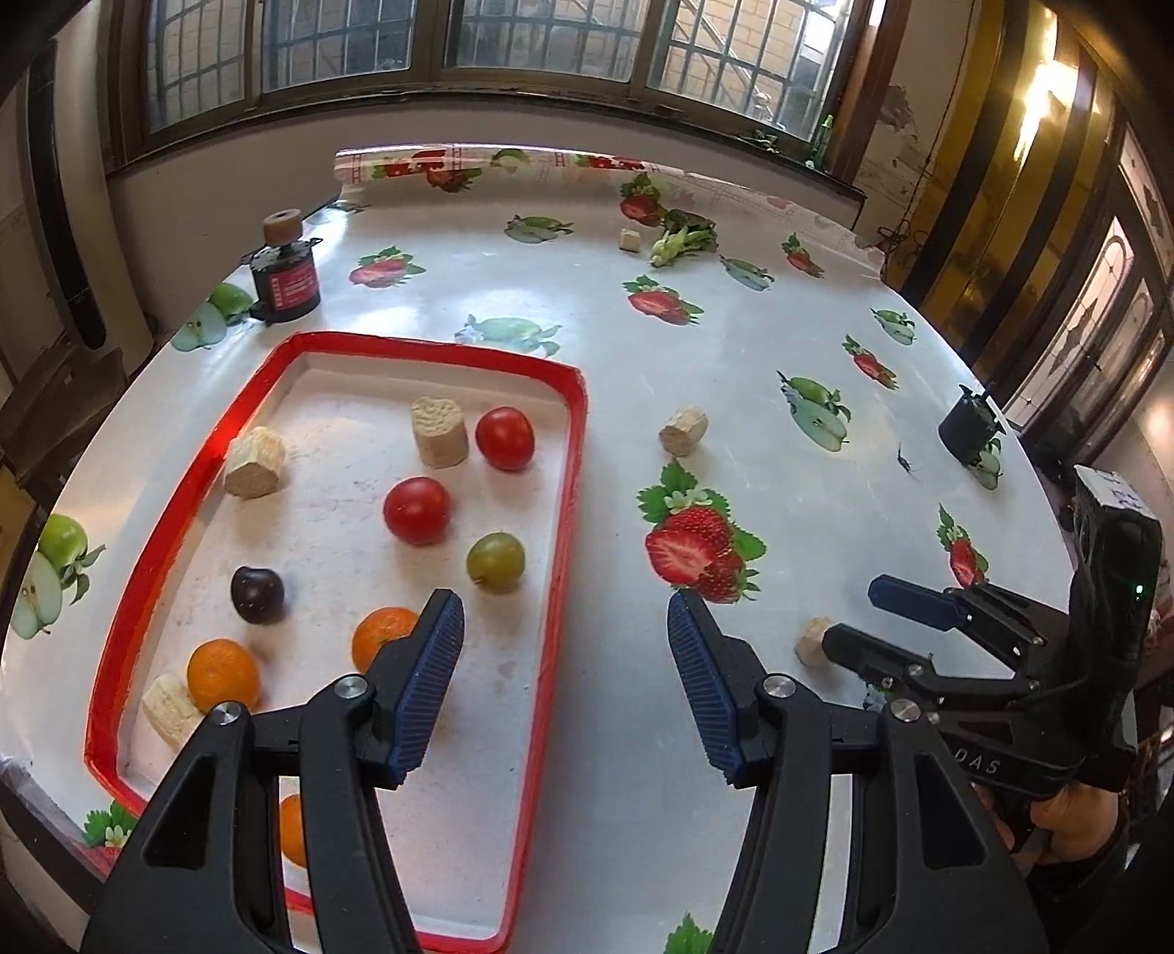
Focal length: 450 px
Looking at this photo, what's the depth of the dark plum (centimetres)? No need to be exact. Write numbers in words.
Sixteen centimetres
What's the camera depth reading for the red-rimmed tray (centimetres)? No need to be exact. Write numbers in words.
Twenty-one centimetres
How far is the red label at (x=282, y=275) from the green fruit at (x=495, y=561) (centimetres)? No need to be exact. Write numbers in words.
Twenty-nine centimetres
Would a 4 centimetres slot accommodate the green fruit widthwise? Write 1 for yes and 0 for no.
1
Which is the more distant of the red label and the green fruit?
The red label
